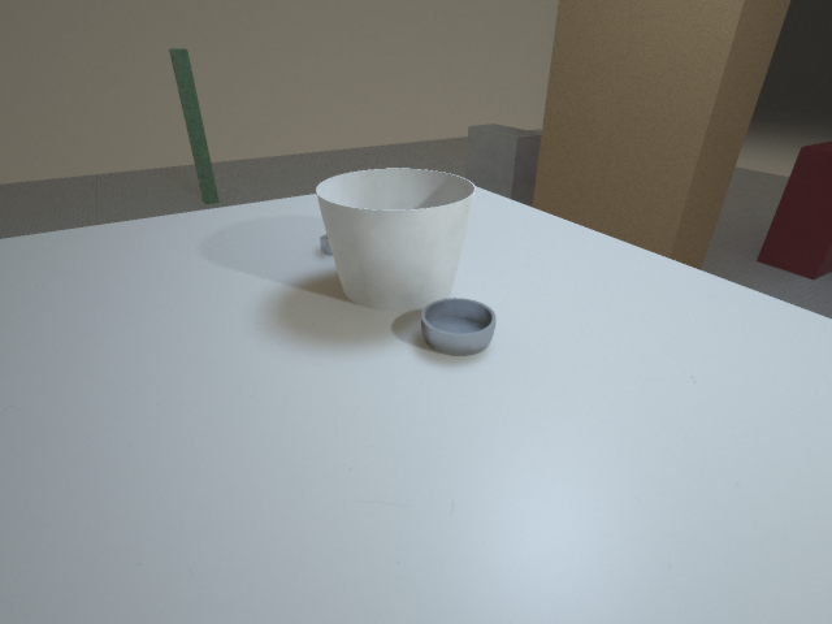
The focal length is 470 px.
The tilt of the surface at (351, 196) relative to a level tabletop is 82 deg.
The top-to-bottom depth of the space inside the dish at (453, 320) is 1.6cm.
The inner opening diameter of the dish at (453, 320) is 5.7cm.
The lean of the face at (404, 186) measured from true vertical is 8 deg.
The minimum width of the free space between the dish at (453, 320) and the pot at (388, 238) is 2.3cm.
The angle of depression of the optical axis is 30 deg.
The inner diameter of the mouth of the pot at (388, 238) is 14.8cm.
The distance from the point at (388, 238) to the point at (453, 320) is 9.3cm.
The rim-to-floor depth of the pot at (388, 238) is 9.8cm.
